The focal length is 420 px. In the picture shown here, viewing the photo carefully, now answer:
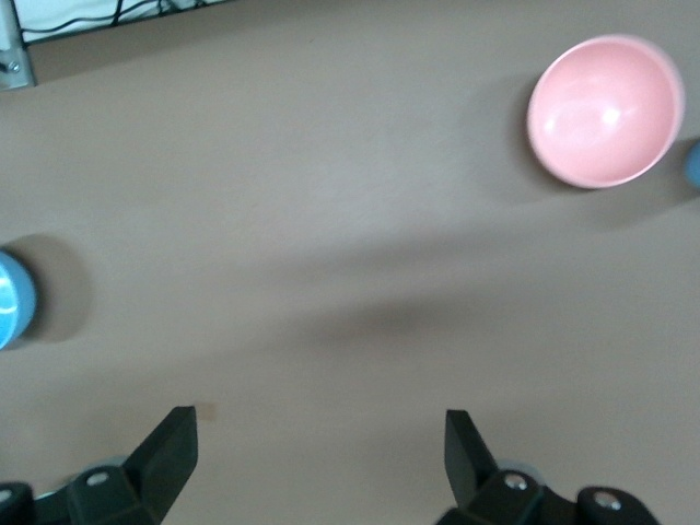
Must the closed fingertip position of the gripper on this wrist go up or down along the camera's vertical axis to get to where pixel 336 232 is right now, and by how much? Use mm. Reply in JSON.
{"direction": "up", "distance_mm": 96}

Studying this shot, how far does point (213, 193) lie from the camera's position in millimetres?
486

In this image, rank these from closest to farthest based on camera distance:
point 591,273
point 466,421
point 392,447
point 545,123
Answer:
point 466,421
point 545,123
point 591,273
point 392,447

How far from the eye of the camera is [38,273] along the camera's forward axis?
51.5 centimetres

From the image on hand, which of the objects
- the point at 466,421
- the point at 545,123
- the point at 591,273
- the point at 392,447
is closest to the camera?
the point at 466,421

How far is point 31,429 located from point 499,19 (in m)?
0.75

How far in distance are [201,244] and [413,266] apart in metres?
0.25

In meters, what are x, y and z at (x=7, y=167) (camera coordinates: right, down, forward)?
(-0.414, -0.115, 0.502)

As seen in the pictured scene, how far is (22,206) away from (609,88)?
67.0 centimetres

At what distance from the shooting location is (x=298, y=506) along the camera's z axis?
1.720 feet

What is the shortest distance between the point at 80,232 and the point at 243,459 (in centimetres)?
34.1

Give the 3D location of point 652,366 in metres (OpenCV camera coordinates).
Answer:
(0.336, 0.115, 0.470)

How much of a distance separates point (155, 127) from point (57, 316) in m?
0.27

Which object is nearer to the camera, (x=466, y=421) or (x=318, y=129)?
(x=466, y=421)

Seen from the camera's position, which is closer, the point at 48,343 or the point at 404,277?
the point at 404,277

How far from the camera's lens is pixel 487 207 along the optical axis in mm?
465

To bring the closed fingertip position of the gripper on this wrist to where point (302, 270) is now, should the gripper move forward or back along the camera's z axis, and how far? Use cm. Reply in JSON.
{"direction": "forward", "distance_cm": 32.5}

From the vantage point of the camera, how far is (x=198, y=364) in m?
0.51

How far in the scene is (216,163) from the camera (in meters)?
0.48

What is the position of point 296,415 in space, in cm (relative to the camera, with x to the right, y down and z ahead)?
(-6.7, 18.2, 51.0)

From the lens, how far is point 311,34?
1.502ft

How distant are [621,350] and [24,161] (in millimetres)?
728

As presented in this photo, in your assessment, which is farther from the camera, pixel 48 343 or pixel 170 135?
pixel 48 343

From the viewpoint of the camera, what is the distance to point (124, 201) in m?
0.50

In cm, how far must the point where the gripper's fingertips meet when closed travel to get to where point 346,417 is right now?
36.3

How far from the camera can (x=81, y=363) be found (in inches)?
20.66

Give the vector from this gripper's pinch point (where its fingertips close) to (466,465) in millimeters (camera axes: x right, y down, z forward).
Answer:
(43, -3, -46)
